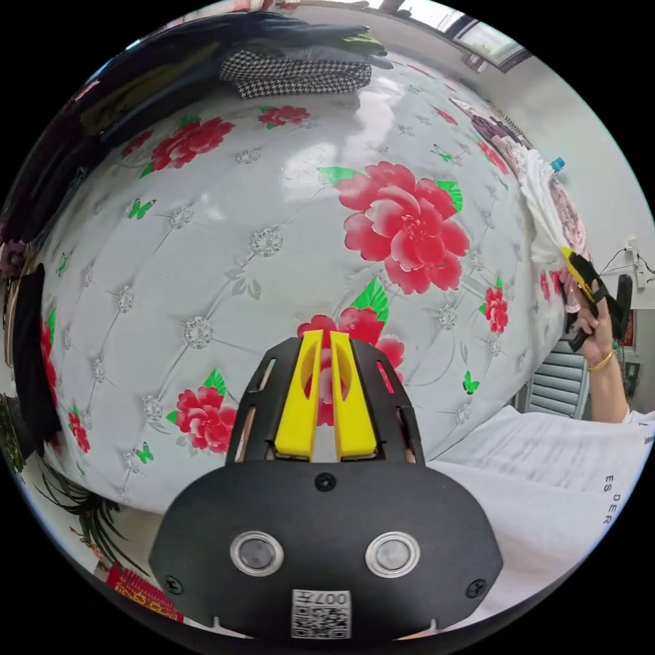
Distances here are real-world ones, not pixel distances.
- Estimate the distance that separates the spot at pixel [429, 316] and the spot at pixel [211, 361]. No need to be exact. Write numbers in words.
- twenty-four centimetres
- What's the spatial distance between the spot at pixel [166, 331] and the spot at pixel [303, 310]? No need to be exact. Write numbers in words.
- fifteen centimetres
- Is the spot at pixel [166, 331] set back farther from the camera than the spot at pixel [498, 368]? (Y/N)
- N
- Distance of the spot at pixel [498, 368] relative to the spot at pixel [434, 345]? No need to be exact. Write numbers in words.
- fifteen centimetres
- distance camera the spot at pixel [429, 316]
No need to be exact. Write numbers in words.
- twenty-one centimetres
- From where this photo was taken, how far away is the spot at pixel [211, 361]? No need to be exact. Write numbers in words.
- seventeen centimetres
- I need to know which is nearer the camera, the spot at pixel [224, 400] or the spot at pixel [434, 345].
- the spot at pixel [224, 400]
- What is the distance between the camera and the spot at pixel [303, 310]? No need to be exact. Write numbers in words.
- eighteen centimetres
